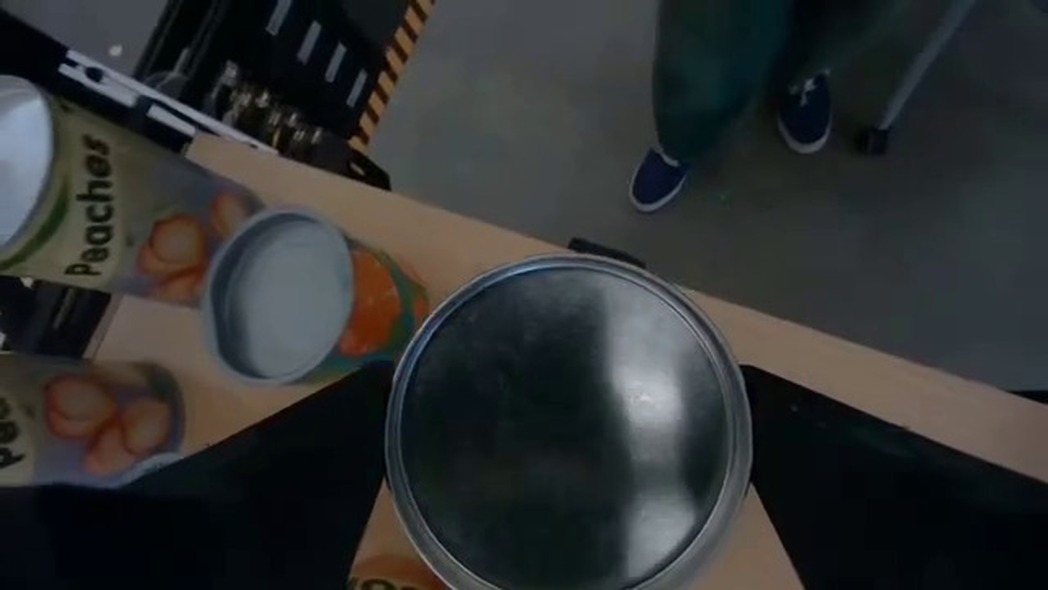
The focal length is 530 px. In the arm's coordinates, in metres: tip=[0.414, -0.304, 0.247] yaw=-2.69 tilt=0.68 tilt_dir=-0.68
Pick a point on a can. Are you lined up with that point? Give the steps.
Can: pixel (567, 430)
Spot straight below the gripper: (577, 392)
Gap right in the image ~ 0.000 m
Gap up in the image ~ -0.007 m
Image right, in the arm's axes = (cos(yaw), sin(yaw)) = (cos(-2.69), sin(-2.69)) = (-0.900, -0.436)
Image up, in the arm's axes = (-sin(yaw), cos(yaw)) = (0.436, -0.900)
Move = gap right * image right + gap up * image up = 0.000 * (-0.900, -0.436) + (-0.007) * (0.436, -0.900) = (-0.003, 0.006) m
Target = tip + move = (0.414, -0.304) + (-0.003, 0.006) = (0.411, -0.298) m
Length of the move = sqrt((-0.003)**2 + 0.006**2) = 0.007 m
Lined up (within 0.02 m)? 0.007 < 0.02, so yes
